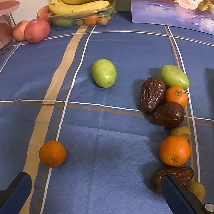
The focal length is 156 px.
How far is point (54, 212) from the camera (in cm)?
17.4
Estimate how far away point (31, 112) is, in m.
0.252
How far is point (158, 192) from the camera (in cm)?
15.4
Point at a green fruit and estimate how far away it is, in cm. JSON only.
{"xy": [104, 72], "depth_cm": 22.6}
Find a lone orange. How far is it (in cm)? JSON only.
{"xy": [52, 153], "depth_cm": 18.5}
